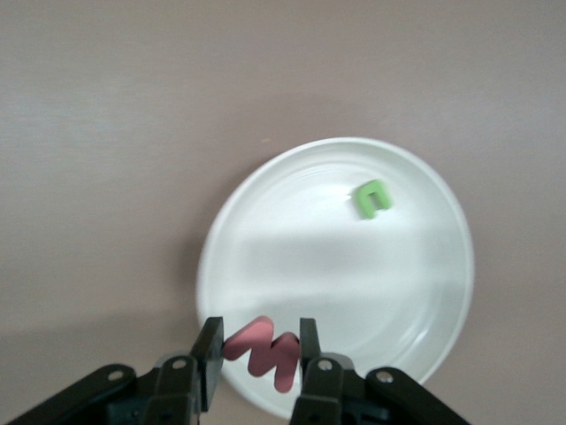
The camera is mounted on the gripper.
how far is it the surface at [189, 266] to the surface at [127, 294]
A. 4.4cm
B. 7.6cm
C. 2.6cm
A
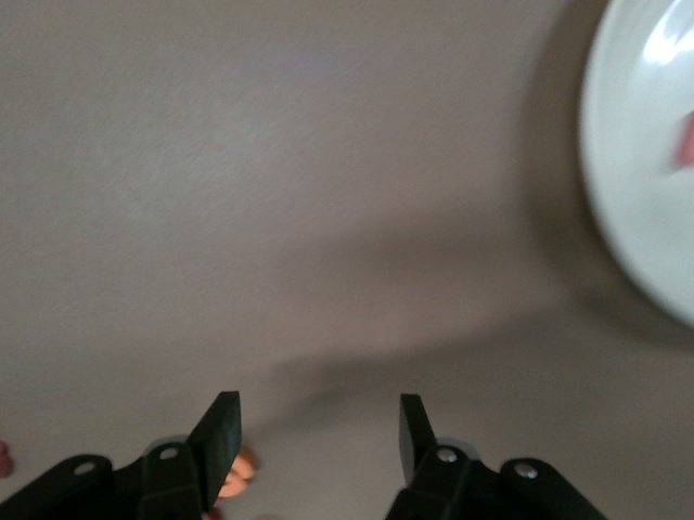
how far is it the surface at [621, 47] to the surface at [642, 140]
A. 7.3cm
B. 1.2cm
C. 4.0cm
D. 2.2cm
C
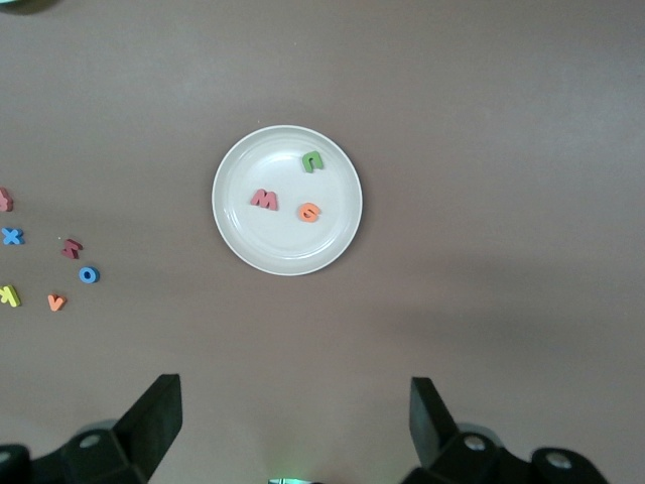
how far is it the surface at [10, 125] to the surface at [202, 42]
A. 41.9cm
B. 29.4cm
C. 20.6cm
B
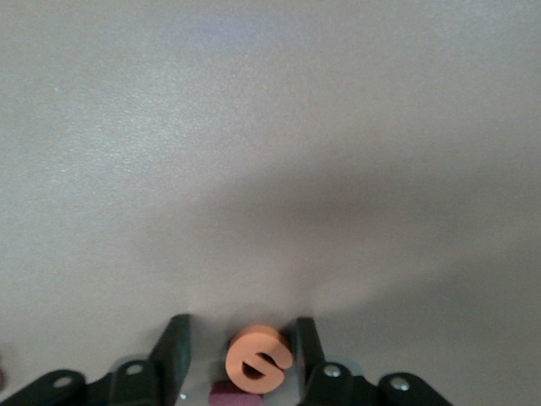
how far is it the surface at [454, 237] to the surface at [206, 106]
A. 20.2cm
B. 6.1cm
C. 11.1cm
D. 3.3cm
C
